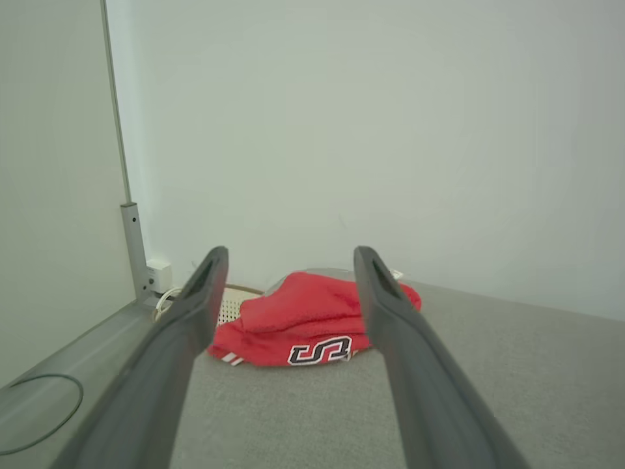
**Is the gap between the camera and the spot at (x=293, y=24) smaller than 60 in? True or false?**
true

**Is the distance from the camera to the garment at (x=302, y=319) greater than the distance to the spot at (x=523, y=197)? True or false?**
false

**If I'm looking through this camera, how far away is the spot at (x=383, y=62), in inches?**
23.5

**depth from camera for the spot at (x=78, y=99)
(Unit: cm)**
65.5

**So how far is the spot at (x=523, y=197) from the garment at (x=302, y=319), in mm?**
483

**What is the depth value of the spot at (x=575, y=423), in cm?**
26.8

